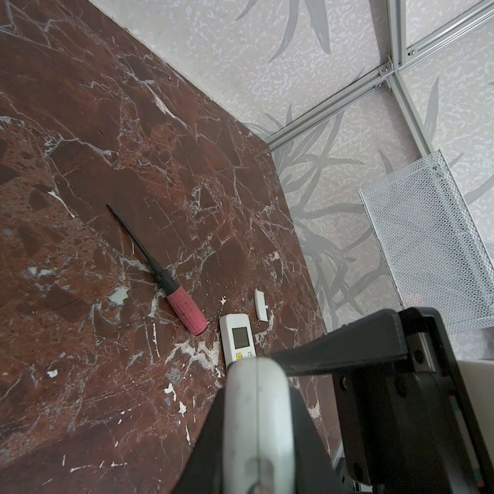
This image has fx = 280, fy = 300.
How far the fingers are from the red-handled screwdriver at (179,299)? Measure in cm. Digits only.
23

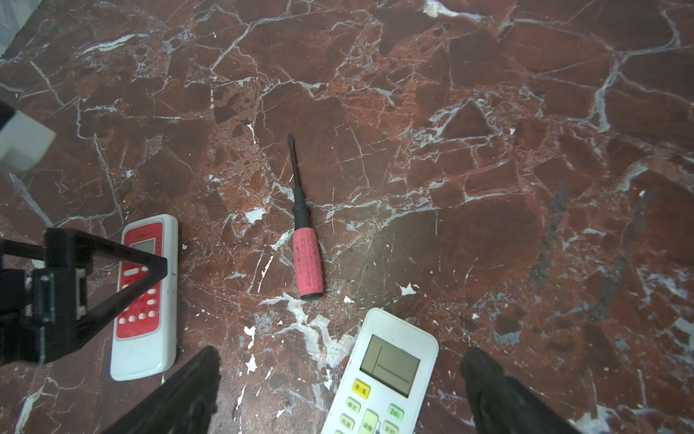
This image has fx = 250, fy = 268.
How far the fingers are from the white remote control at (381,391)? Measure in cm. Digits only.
10

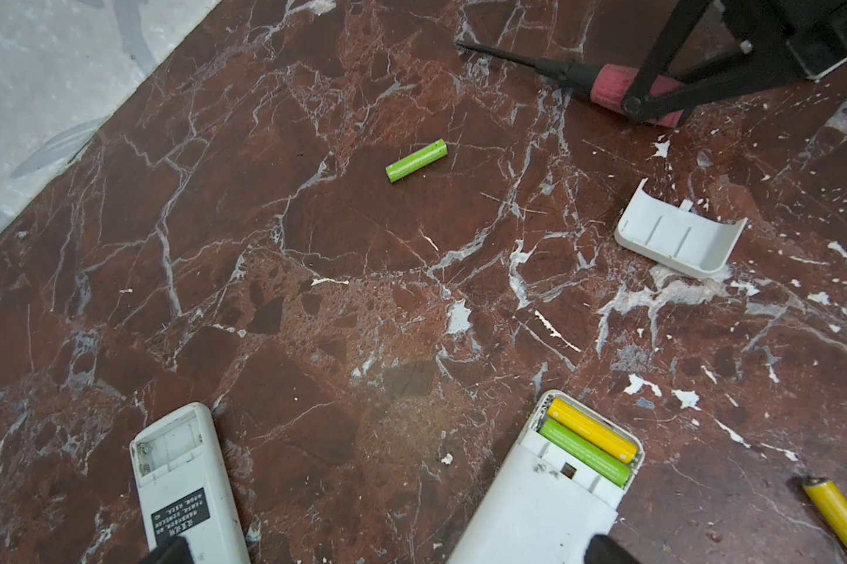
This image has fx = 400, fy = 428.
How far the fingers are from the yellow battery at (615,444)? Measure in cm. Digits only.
15

